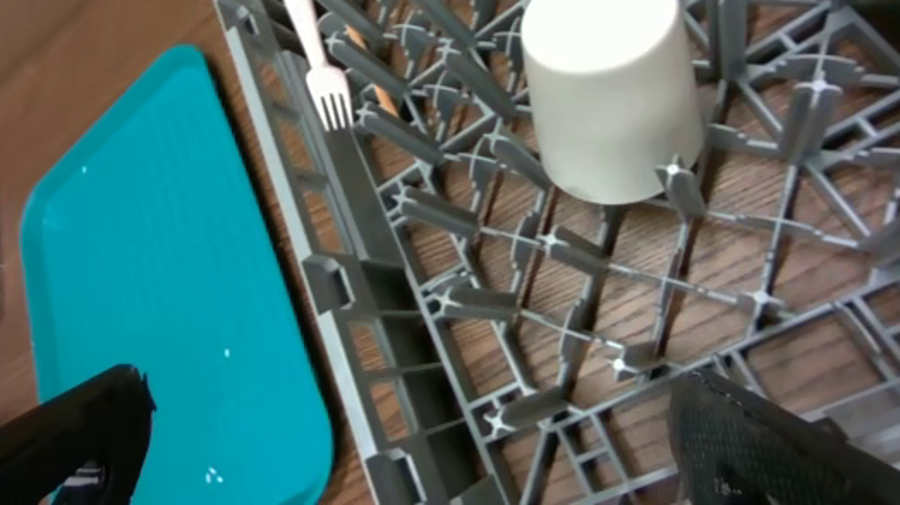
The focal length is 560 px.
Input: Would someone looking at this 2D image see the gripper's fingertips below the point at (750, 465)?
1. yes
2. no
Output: 2.
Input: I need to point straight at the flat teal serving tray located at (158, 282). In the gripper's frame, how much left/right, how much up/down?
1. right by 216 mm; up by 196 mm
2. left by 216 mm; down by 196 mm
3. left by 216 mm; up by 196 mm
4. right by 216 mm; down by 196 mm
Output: 2.
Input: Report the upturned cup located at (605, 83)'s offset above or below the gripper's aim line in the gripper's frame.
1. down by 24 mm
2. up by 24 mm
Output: 2.
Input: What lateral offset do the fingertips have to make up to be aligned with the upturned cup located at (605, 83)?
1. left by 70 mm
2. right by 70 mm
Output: 2.
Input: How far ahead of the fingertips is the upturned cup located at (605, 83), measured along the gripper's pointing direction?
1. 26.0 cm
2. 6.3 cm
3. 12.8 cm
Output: 3.
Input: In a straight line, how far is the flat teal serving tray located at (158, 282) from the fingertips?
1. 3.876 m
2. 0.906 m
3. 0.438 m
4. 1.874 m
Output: 3.
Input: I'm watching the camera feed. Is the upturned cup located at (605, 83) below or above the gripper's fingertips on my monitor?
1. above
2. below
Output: 1.
